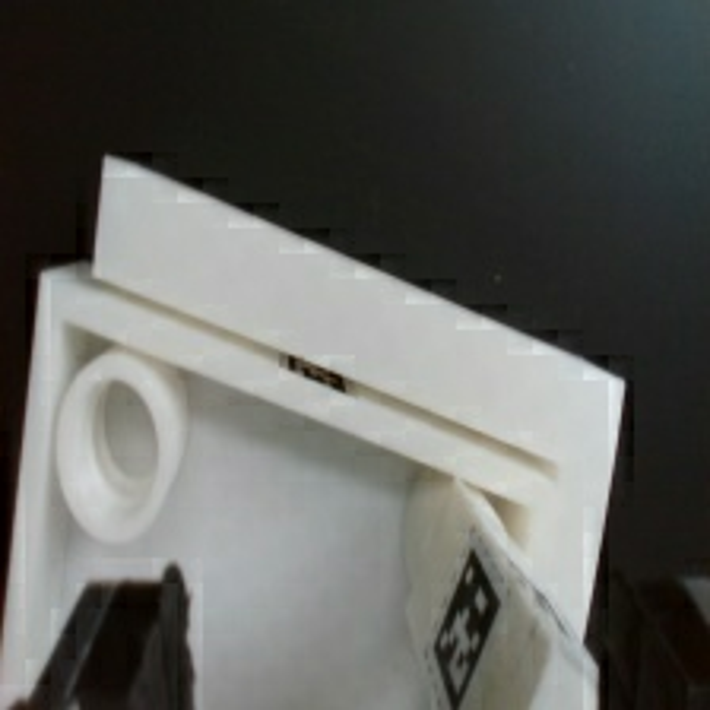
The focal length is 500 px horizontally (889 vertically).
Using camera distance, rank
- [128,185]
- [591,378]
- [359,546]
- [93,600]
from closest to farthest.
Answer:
[93,600] < [128,185] < [591,378] < [359,546]

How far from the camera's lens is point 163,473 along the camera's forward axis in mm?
152

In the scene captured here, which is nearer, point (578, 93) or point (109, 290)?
point (109, 290)

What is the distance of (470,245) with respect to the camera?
189 mm

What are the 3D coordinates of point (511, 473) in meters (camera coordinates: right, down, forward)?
(0.051, 0.023, 0.167)

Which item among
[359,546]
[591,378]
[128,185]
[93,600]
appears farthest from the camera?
[359,546]

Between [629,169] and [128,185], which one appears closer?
[128,185]

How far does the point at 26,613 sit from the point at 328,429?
9.8 centimetres

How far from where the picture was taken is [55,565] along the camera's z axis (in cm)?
16.3

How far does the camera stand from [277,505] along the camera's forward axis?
0.18 metres

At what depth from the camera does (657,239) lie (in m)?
0.20

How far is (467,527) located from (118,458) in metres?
0.12

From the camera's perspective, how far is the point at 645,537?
0.21 meters

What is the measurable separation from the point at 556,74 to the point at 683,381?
9.0 cm

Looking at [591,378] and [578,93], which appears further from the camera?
[578,93]

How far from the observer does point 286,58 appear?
175mm

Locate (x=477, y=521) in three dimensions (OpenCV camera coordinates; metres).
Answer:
(0.034, 0.028, 0.147)

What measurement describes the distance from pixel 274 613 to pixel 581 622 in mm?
110

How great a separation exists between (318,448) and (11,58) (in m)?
0.12

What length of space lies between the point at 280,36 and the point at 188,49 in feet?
0.10

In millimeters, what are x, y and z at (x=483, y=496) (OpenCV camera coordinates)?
(43, 29, 173)

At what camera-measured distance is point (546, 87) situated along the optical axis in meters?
0.19

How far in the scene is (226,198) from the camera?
0.18 meters
